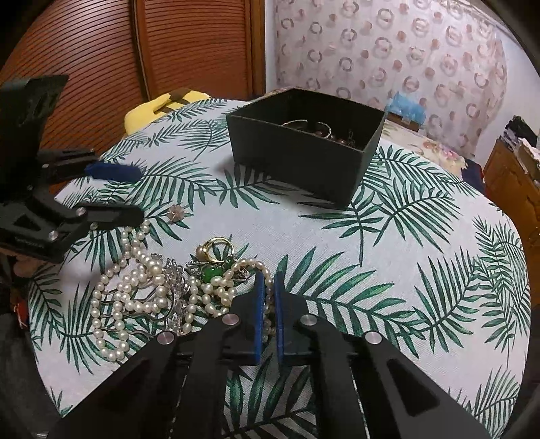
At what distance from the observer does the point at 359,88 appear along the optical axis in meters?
1.499

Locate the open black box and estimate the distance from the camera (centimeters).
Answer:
[303, 158], 15.6 centimeters

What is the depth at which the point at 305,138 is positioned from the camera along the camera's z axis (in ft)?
0.466

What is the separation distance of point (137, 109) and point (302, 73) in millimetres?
1858

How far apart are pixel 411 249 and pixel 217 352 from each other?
156 mm

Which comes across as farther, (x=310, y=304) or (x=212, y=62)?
(x=212, y=62)

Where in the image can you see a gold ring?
(219, 249)

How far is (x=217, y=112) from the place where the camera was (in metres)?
0.324

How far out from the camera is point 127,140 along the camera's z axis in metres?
0.291

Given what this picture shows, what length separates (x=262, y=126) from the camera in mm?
155

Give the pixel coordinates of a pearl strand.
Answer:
[268, 303]

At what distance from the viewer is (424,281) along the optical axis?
0.121 m

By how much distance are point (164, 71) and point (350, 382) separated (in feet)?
3.488

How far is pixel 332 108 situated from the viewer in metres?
0.218

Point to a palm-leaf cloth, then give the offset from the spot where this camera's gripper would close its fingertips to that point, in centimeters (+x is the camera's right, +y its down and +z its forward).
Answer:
[405, 236], offset (11.3, -2.9, 1.7)

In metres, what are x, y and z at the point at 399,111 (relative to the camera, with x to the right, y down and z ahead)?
(1.140, -1.019, 1.348)

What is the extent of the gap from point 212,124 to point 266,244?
0.236 meters

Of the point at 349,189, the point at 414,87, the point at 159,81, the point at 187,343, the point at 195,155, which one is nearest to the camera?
the point at 187,343

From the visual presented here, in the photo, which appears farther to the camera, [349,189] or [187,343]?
[349,189]

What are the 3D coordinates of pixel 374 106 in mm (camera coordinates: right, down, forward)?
(995, -1142, 1537)

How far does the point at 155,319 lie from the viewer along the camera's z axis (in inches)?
4.45
